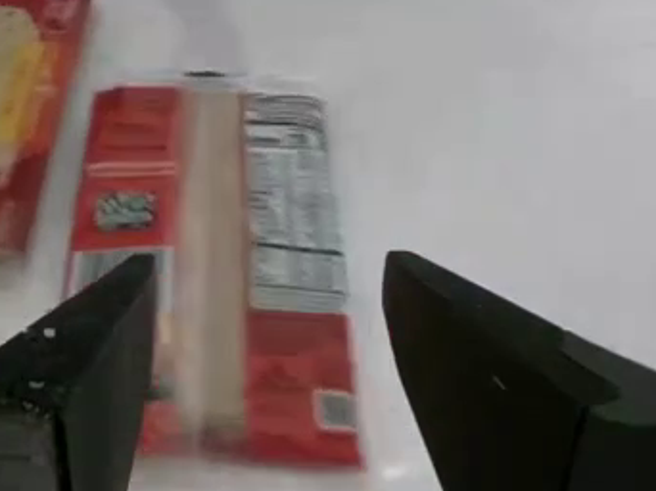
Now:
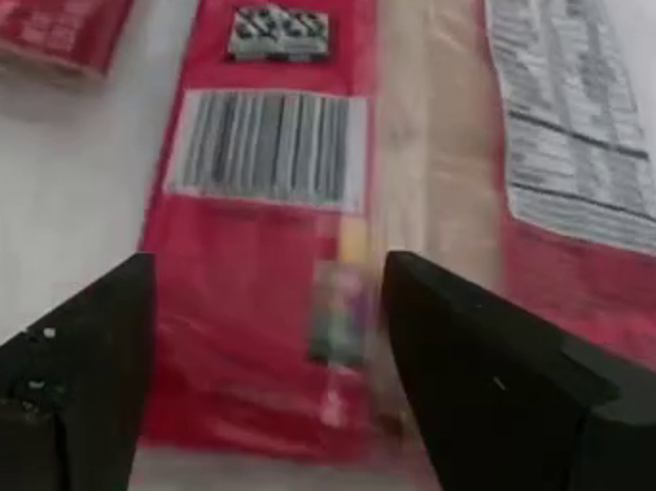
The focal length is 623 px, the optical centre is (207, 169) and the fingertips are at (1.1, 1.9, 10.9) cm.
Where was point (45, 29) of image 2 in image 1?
out of view
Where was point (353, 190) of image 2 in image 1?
[167, 301]
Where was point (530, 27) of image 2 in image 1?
[275, 181]
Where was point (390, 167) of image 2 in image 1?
[186, 285]
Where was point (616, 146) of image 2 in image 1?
[321, 250]
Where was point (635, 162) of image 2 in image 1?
[332, 258]
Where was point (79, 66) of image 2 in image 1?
[9, 250]
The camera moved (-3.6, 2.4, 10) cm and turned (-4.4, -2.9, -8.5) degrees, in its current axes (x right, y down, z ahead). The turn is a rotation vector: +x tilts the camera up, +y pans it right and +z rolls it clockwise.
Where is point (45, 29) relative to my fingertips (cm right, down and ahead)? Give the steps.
In image 1: out of view, so can't triangulate
Depth ≈ 13.1 cm
Right of the camera = (x - centre x) × depth / focal length = (45 - 207) × 13.1 / 623 = -3.4 cm
Down from the camera = (y - centre y) × depth / focal length = (29 - 169) × 13.1 / 623 = -2.9 cm
Offset = (right, down, depth) - fingertips = (-3.4, -2.9, 13.1) - (1.1, 1.9, 10.9) = (-4.5, -4.8, 2.2) cm
Between the fingers? no
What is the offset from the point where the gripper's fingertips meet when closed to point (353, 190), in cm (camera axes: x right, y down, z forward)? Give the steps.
In image 1: (167, 301)
Lens distortion: small
Corrected for the turn = (167, 301) rotated by (4.4, 2.9, 8.5) degrees = (184, 247)
Shift in x = 184 - 353 = -169 px
Pixels from centre = 184 - 207 = -23 px
Depth = (focal length × move right - pixels from centre × move ahead) / shift = (623 × (-3.6) - (-23) × 10) / (-169) = (-2242.8 - (-230)) / (-169) = -2012.8 / (-169) = 11.9 cm
Right of the camera = (x - centre x) × depth / focal length = (353 - 207) × 11.9 / 623 = 2.8 cm
Down from the camera = (y - centre y) × depth / focal length = (190 - 169) × 11.9 / 623 = 0.4 cm
Offset = (right, down, depth) - fingertips = (2.8, 0.4, 11.9) - (1.1, 1.9, 10.9) = (1.7, -1.5, 1.0) cm
Between the fingers? maybe
